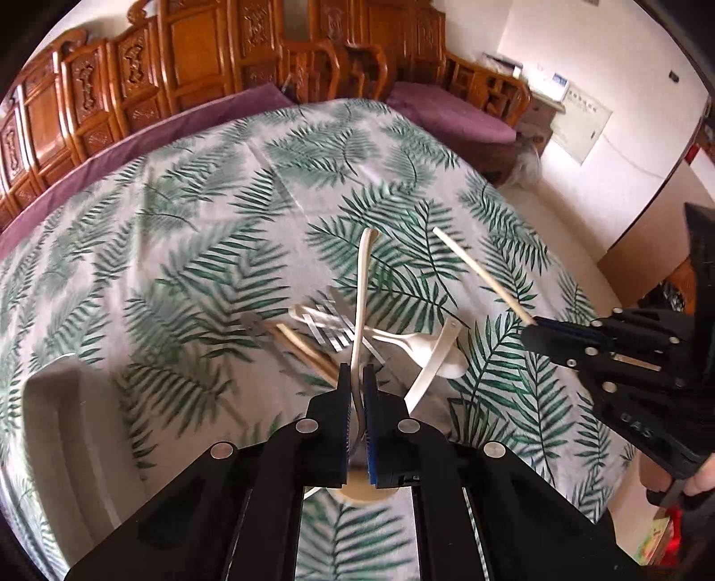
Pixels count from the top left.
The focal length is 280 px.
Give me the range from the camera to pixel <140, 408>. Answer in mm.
Around 164 mm.
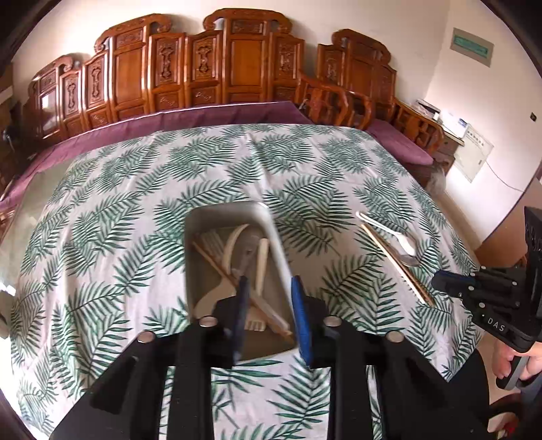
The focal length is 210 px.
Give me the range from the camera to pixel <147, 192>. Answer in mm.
Around 364 mm.
